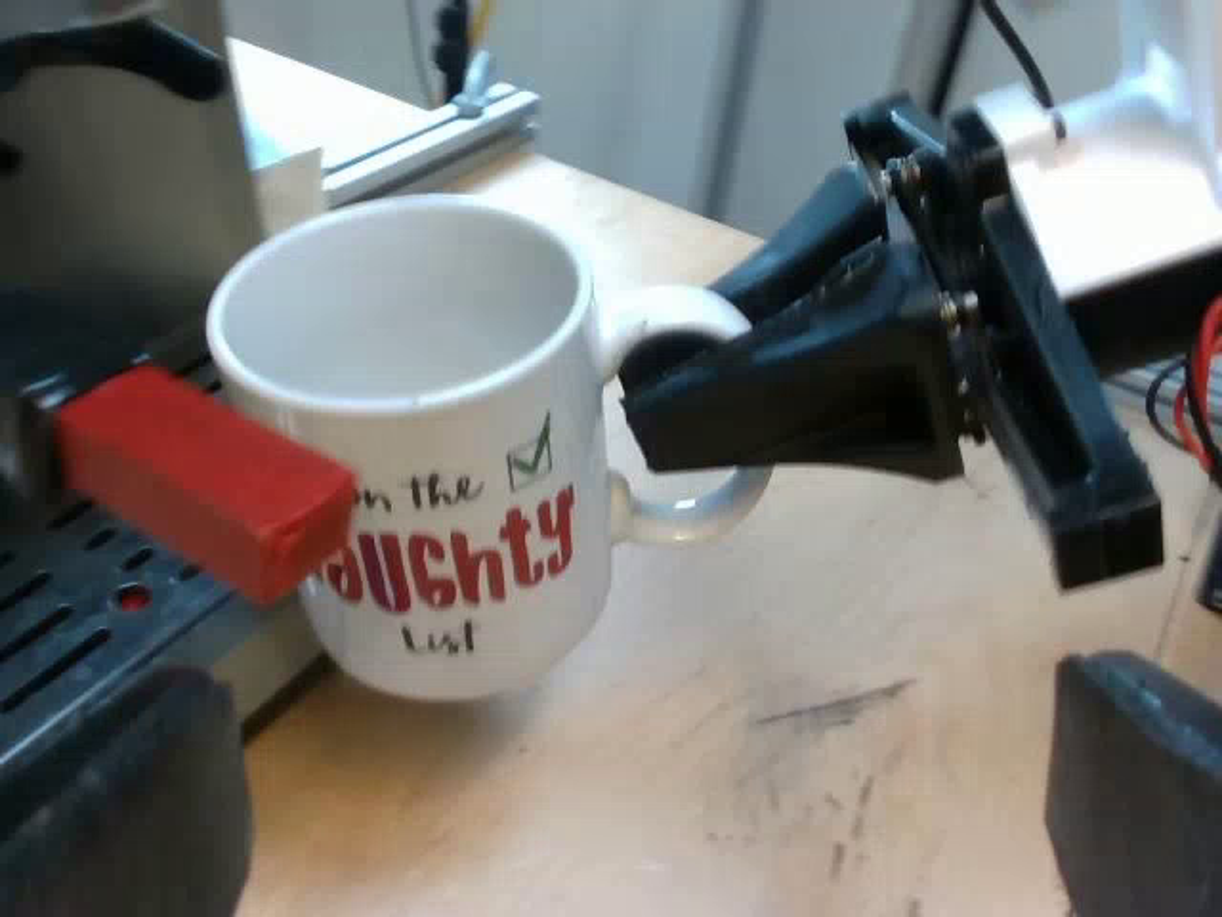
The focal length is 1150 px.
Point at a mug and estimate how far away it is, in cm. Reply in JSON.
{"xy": [411, 363], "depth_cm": 29.6}
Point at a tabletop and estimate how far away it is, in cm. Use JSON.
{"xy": [802, 650], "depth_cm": 43.6}
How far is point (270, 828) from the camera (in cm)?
35.2
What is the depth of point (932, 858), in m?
0.372
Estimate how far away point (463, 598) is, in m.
0.262
